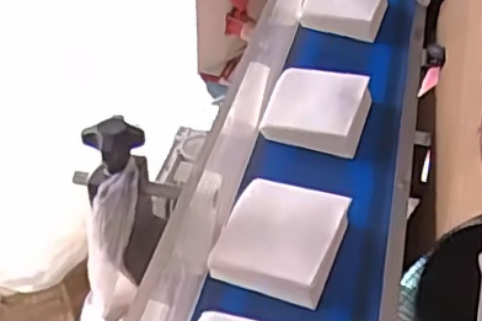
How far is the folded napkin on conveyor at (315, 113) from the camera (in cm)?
73.0
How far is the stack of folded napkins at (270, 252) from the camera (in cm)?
59.2
